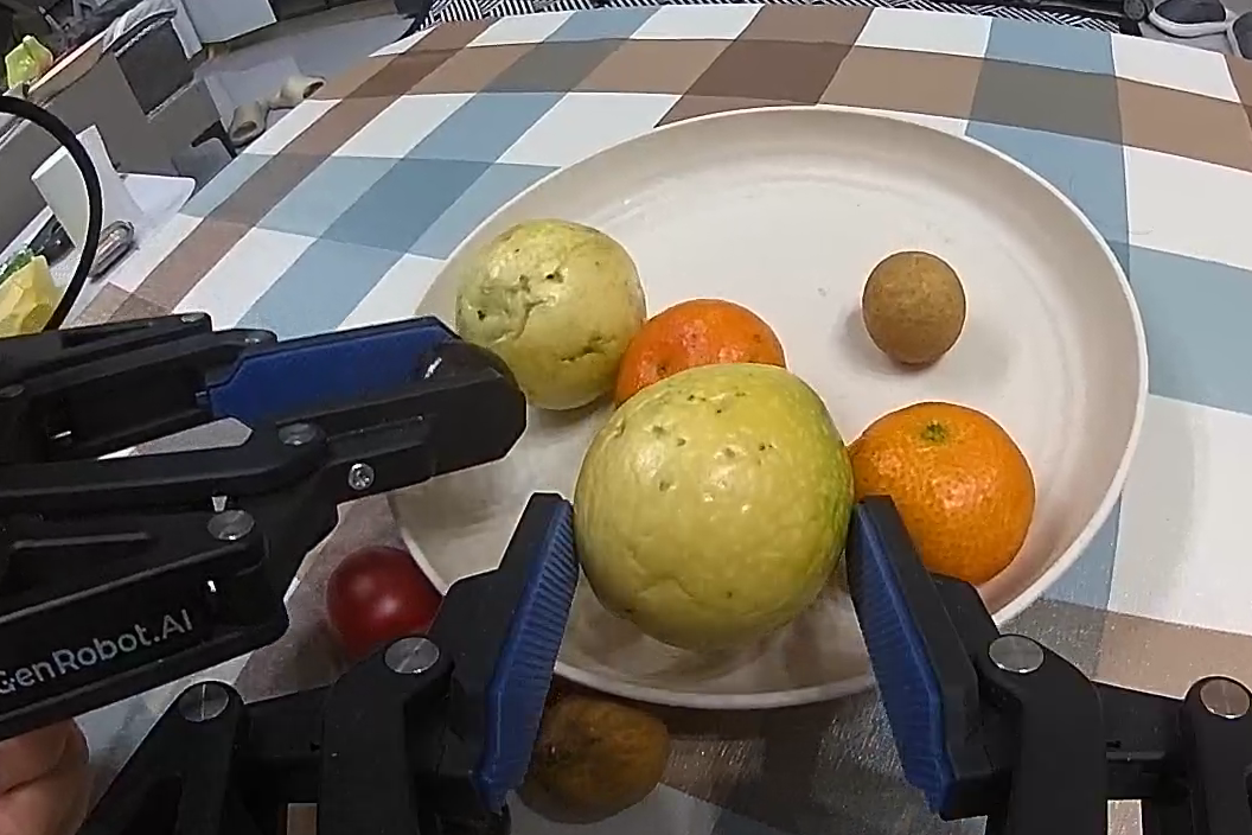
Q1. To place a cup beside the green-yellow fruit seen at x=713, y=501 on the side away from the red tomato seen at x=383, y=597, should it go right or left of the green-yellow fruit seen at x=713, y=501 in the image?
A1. right

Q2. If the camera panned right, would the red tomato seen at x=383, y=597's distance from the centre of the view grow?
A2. yes

